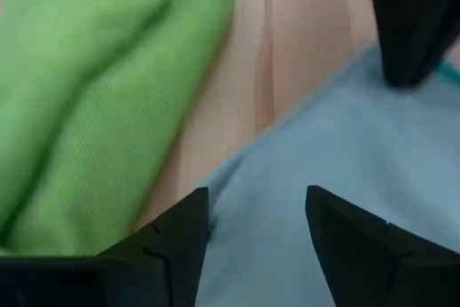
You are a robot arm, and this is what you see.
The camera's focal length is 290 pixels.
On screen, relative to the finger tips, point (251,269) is lower.
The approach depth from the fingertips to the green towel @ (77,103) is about 3 cm.
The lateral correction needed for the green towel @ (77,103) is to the left.
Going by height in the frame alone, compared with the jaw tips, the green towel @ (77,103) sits higher.
